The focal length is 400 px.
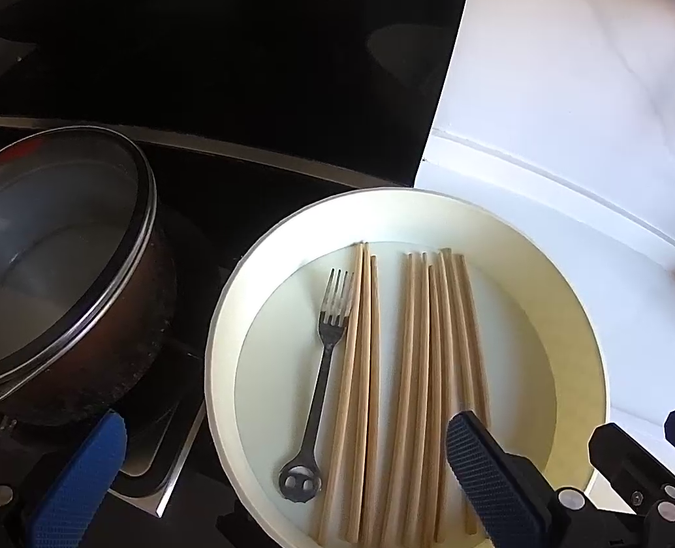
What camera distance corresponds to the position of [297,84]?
1.157 ft

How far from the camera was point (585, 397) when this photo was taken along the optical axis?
10.18 inches

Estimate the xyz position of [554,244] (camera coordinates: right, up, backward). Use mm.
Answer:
(254, 38, -418)

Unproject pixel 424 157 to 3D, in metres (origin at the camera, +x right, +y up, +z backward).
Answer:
(0.107, 0.140, -0.462)

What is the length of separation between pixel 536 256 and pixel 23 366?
349 mm

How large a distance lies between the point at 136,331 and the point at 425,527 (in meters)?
0.221

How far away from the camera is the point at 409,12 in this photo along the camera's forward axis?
26.7cm

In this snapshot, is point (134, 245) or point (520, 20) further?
point (520, 20)

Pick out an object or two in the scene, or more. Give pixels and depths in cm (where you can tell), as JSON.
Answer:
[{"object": "metal fork", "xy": [328, 361], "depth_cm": 28.4}, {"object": "cream round basin", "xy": [418, 199], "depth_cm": 31.8}, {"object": "glass lid", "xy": [26, 269]}]

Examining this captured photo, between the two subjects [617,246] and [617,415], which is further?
[617,246]

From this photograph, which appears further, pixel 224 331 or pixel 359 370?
pixel 359 370

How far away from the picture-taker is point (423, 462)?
9.92 inches

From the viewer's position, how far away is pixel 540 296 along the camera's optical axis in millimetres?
313

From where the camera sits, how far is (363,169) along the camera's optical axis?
41.8 centimetres

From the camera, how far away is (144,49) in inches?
13.70

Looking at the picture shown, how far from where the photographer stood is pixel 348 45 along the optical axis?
1.008 ft

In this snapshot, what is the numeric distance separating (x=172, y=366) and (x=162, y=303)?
4.6 centimetres

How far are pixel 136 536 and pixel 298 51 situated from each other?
1.384 feet
